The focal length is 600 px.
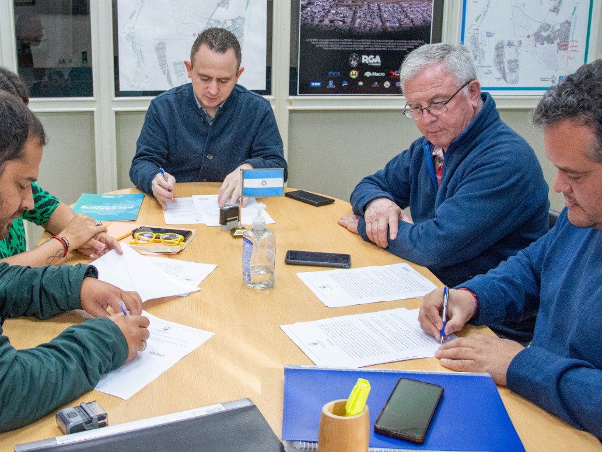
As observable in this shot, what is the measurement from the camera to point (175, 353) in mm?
1241

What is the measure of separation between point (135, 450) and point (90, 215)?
148cm

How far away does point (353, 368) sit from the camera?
46.4 inches

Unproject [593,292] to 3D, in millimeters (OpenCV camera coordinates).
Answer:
(600, 136, 1242)

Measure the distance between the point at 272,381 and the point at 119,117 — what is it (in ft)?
9.55

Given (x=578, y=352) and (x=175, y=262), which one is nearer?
(x=578, y=352)

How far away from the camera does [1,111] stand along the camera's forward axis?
1064 mm

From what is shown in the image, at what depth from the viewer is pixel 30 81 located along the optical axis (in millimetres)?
3492

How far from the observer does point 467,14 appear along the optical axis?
3922 millimetres

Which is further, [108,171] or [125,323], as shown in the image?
[108,171]

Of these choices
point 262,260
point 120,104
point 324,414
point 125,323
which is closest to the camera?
point 324,414

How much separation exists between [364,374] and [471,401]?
7.6 inches

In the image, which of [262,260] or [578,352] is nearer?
[578,352]

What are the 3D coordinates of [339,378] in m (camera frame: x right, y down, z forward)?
(0.07, 0.28, 1.10)

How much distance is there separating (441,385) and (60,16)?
10.7 ft

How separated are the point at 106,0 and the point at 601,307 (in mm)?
3194

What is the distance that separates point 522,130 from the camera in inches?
165

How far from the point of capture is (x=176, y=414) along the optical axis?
1.00m

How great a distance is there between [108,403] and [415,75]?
1.46 m

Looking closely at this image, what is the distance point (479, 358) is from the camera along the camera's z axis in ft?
3.89

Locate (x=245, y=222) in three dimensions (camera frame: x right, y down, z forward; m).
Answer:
(-0.21, -0.01, 2.19)

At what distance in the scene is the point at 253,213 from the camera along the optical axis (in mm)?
2286

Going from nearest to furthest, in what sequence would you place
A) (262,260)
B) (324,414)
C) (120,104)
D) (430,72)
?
1. (324,414)
2. (262,260)
3. (430,72)
4. (120,104)
